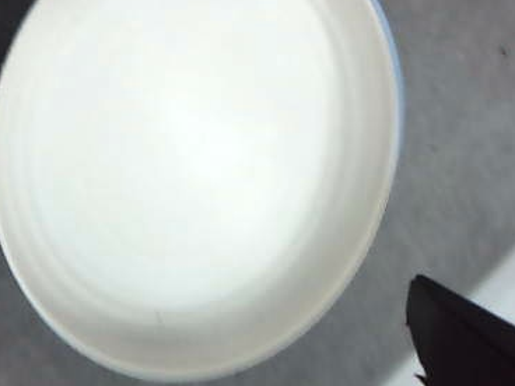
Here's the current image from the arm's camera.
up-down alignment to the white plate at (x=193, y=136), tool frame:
down: 1 in
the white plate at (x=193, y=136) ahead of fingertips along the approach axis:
7 in
